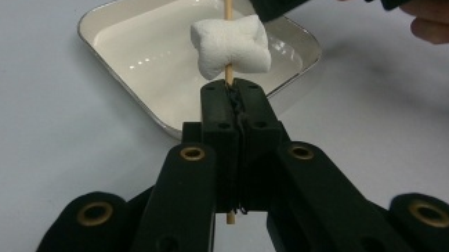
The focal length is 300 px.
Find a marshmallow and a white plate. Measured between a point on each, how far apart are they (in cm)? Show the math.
Marshmallow: at (230, 42), depth ≈ 12.0 cm
White plate: at (134, 29), depth ≈ 25.7 cm
Offset across the image ≈ 7.7 cm
Depth offset = 25.7 - 12.0 = 13.7 cm
Straight-line distance = √(offset across the image² + depth offset²) = √(7.7² + 13.7²) = 15.7 cm
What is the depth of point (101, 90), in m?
0.21
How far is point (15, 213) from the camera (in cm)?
15.5
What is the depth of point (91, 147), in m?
0.18
